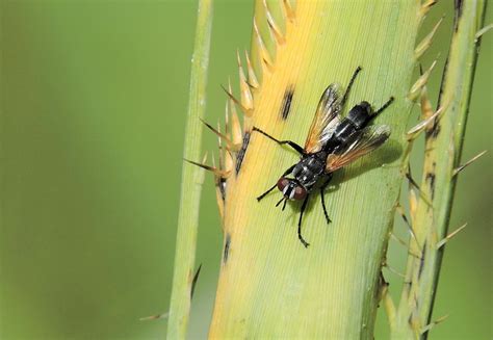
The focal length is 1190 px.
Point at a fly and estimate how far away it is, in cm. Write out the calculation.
Pixel: (328, 148)
Endpoints: (276, 206), (390, 98)
Span in the image = sqrt((390 - 276)^2 + (206 - 98)^2) = 157 px
True span ≈ 1.3 cm
Depth = focal length * true span / span in the image = 1190 * 1.3 / 157 = 9.9 cm
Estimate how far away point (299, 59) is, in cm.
8.9
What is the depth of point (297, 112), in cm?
9.0
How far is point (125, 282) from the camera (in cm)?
11.5
